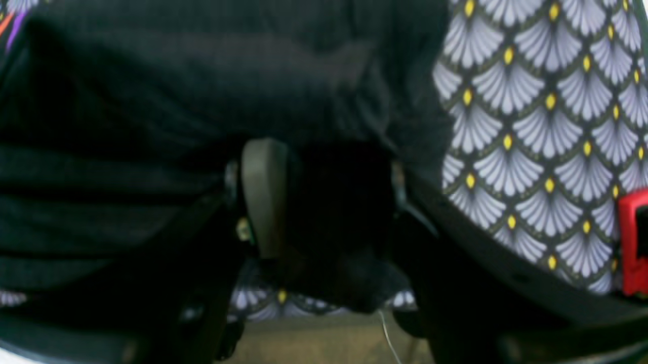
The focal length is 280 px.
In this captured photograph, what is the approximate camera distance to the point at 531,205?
0.137m

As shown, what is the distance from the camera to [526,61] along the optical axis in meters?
0.129

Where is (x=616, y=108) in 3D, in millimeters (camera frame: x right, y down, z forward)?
(143, -36, 133)

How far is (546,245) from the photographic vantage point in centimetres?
13.9

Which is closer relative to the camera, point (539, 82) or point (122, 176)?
point (122, 176)

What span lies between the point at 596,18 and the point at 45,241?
25.8 centimetres

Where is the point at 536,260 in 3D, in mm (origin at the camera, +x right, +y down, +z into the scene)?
(107, 39, 139)

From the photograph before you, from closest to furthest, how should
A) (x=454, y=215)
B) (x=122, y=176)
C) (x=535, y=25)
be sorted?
(x=454, y=215), (x=122, y=176), (x=535, y=25)

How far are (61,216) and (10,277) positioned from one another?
0.033 metres

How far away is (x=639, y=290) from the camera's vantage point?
0.142 metres

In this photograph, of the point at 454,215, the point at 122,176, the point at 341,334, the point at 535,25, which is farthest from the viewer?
the point at 341,334

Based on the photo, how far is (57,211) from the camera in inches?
4.13

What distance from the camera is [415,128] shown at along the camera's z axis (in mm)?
111

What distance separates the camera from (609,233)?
141 mm

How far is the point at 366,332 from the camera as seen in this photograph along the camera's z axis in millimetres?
924

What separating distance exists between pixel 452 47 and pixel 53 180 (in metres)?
0.174

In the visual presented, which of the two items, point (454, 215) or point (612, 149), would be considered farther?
point (612, 149)

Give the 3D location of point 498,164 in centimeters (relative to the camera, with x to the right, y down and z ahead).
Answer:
(8.5, -0.9, 13.5)

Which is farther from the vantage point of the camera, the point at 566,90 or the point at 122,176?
the point at 566,90

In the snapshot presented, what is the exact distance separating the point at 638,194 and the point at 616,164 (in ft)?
0.066

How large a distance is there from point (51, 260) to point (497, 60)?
0.683 feet

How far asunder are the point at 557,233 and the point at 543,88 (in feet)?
0.236

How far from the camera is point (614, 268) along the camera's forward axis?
14.4 cm
